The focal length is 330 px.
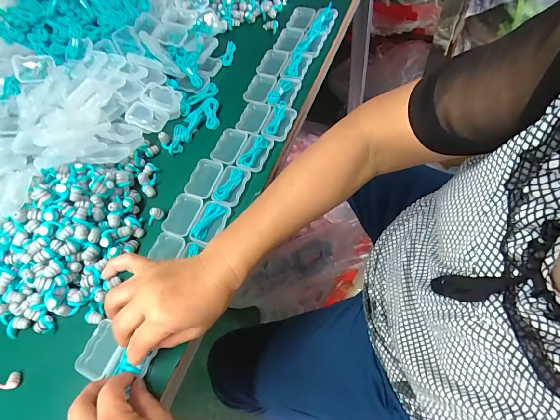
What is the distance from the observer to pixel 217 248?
32.3 centimetres

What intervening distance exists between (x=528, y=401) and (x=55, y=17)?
753mm

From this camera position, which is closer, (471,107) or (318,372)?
(471,107)

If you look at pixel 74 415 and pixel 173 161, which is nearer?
pixel 74 415

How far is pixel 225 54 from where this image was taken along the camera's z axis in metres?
0.566

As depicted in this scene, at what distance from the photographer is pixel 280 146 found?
463 mm

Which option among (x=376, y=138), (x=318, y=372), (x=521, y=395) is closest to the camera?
(x=521, y=395)

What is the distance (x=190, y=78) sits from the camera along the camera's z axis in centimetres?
53.5

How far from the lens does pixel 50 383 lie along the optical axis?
0.356 meters

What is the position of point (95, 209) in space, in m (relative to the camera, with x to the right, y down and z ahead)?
(-0.221, 0.000, 0.401)

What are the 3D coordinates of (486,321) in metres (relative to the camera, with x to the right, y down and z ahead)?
(0.157, 0.084, 0.253)

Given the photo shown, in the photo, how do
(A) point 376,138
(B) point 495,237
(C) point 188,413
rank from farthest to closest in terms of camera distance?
(C) point 188,413, (A) point 376,138, (B) point 495,237

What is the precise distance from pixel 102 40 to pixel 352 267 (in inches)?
22.58

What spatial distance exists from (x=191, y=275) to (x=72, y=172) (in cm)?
22.6

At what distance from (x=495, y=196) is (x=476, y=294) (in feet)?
0.252

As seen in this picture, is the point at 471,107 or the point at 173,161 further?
the point at 173,161

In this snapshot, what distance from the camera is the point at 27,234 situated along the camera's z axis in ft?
1.241

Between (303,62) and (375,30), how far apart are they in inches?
20.15

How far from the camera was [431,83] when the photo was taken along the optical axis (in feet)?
0.914

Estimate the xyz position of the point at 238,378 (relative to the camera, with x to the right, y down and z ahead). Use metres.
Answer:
(-0.067, 0.274, 0.545)

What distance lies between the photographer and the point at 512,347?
0.765 ft

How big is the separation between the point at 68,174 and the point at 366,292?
1.351ft

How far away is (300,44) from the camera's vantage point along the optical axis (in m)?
0.540
